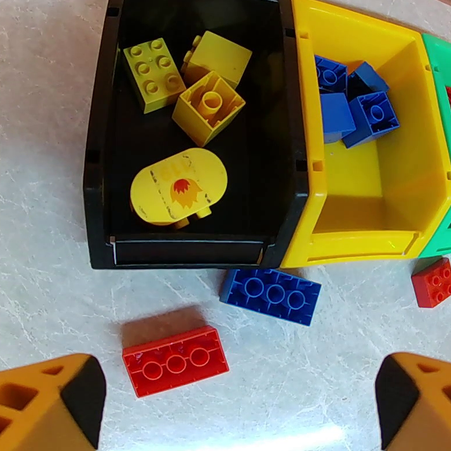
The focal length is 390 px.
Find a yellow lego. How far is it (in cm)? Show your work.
Location: (159, 83)
Edge pixels: (134, 81), (176, 67)
Size in the image = √((176 − 134)² + (81 − 67)²) = 44 px
True size ≈ 3.2 cm
Distance from the camera = focal length × true size / size in the image = 390 × 3.2 / 44 = 28.4 cm
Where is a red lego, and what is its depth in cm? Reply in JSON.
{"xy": [190, 356], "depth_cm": 22.9}
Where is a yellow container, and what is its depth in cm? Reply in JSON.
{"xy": [380, 198], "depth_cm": 31.4}
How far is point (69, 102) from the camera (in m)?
0.267
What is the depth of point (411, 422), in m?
0.066
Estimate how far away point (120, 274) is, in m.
0.252
